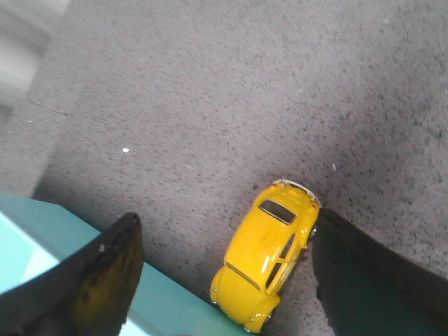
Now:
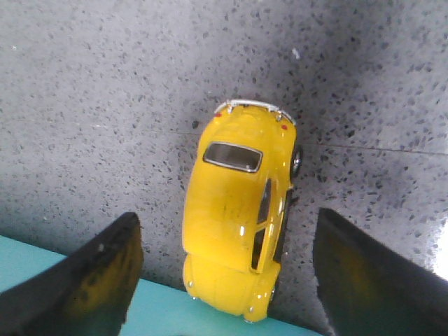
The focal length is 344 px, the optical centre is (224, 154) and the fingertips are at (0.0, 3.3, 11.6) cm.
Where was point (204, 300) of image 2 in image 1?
[220, 304]
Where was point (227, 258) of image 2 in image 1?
[252, 273]
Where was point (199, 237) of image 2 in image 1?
[239, 253]
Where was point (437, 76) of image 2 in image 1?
[413, 208]
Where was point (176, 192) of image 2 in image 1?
[224, 227]
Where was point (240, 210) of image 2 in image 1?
[272, 243]
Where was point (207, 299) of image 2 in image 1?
[223, 304]
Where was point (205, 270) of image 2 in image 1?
[231, 280]
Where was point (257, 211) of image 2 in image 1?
[281, 249]
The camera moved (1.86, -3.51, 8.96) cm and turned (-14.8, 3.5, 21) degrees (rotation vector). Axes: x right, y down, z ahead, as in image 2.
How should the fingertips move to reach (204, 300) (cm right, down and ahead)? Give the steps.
In image 1: (220, 304)
Lens distortion: small
Corrected for the turn = (220, 304) rotated by (14.8, -3.5, -21) degrees = (235, 205)
Parallax in y = 205 - 300 = -95 px
Pixels from centre = 205 - 154 = 51 px
Depth = (focal length * move down - pixels from centre * move ahead) / parallax = (344 * (-3.51) - 51 * 8.96) / (-95) = (-1207.44 - 456.96) / (-95) = -1664.4 / (-95) = 17.5 cm
Right of the camera = (x - centre x) * depth / focal length = (204 - 224) * 17.5 / 344 = -1.0 cm
Down from the camera = (y - centre y) * depth / focal length = (300 - 154) * 17.5 / 344 = 7.4 cm
From the fingertips = (right, down, depth) - fingertips = (-1.0, 7.4, 17.5) - (0.0, 3.3, 11.6) = (-1.0, 4.1, 5.9) cm
Would the fingertips close on that exact spot? no
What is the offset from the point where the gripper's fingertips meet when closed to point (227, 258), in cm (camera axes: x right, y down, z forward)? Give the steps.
In image 1: (252, 273)
Lens distortion: small
Corrected for the turn = (252, 273) rotated by (14.8, -3.5, -21) degrees = (253, 168)
Parallax in y = 168 - 258 = -90 px
Pixels from centre = 168 - 154 = 14 px
Depth = (focal length * move down - pixels from centre * move ahead) / parallax = (344 * (-3.51) - 14 * 8.96) / (-90) = (-1207.44 - 125.44) / (-90) = -1332.88 / (-90) = 14.8 cm
Right of the camera = (x - centre x) * depth / focal length = (227 - 224) * 14.8 / 344 = 0.1 cm
Down from the camera = (y - centre y) * depth / focal length = (258 - 154) * 14.8 / 344 = 4.5 cm
From the fingertips = (right, down, depth) - fingertips = (0.1, 4.5, 14.8) - (0.0, 3.3, 11.6) = (0.1, 1.2, 3.2) cm
Would the fingertips close on that exact spot? no
